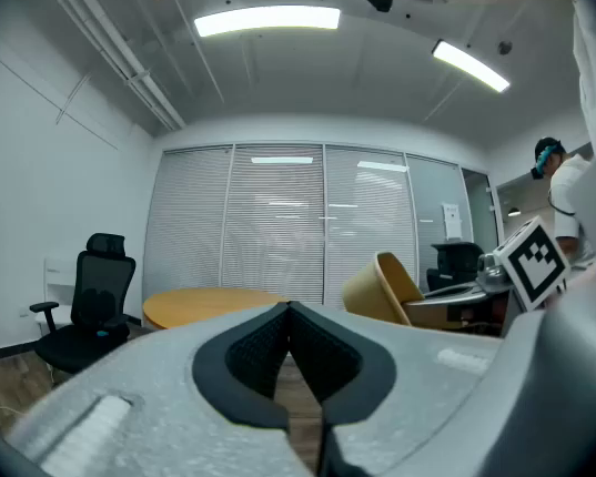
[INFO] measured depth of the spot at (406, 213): 5.9 ft
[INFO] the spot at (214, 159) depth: 5.9 ft
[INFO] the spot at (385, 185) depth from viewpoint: 5.9 ft
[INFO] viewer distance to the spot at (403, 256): 5.7 ft
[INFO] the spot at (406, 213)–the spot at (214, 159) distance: 8.0 ft
